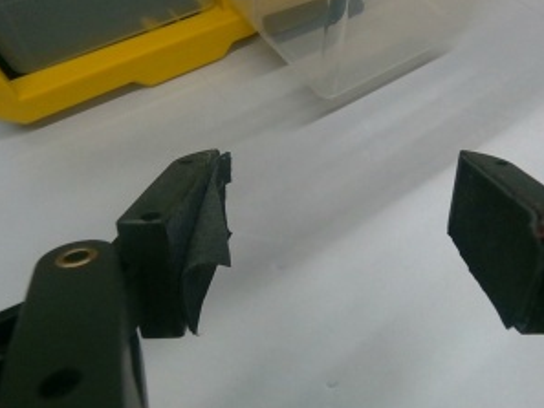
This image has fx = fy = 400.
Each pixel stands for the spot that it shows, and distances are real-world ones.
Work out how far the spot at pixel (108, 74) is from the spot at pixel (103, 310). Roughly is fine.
19 cm

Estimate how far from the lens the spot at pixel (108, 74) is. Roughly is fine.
23 cm

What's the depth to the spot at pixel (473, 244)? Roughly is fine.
10 cm

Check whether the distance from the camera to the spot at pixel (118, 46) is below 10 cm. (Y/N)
N

